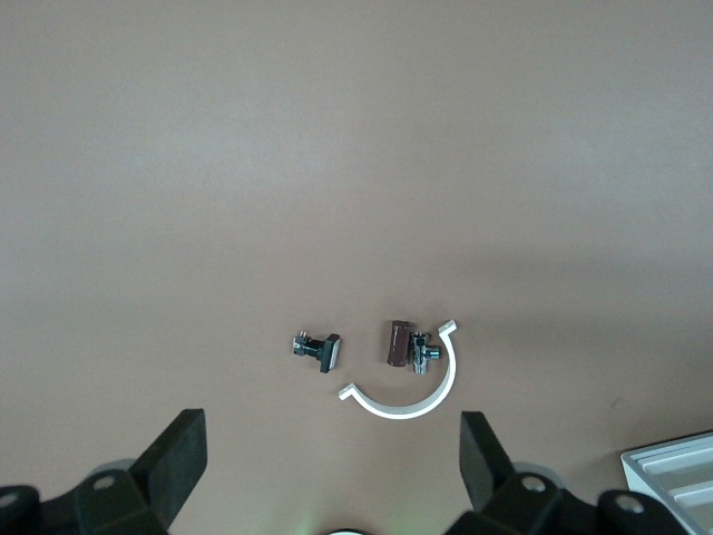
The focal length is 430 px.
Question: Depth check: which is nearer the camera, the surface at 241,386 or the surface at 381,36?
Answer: The surface at 381,36.

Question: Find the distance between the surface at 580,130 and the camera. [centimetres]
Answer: 56.8 cm.

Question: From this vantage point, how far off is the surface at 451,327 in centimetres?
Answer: 60.3 cm.

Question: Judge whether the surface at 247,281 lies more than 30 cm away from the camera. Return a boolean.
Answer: True

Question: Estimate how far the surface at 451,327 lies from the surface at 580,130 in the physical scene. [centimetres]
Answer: 31.3 cm.

